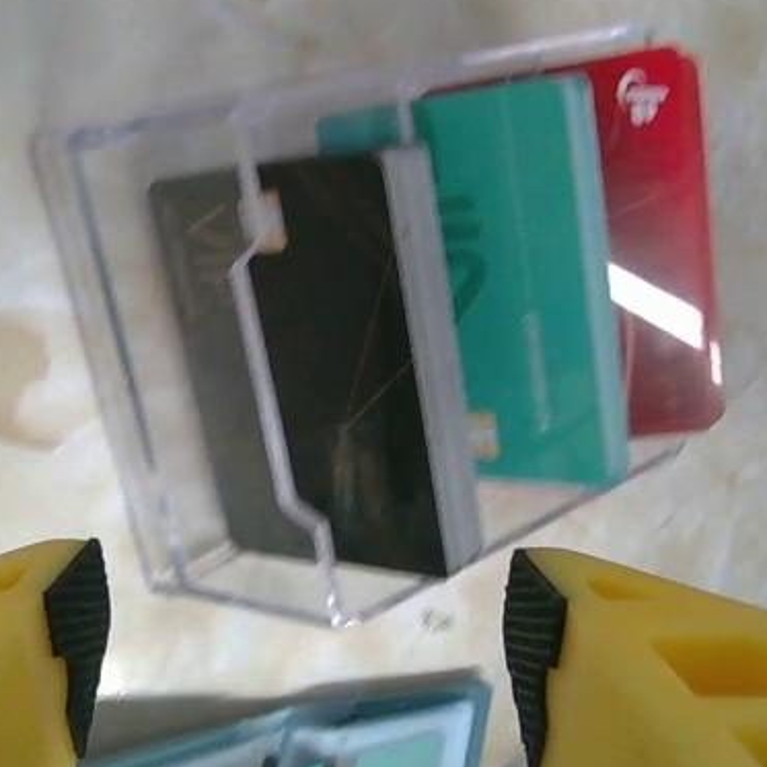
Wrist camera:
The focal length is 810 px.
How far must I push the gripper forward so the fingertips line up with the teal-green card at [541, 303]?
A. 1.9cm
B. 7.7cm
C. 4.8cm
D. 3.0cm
B
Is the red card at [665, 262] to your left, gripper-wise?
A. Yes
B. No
B
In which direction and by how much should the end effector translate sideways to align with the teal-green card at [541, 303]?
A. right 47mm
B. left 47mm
A
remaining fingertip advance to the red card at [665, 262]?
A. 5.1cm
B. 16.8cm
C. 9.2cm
C
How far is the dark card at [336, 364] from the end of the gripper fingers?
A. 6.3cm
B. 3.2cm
A
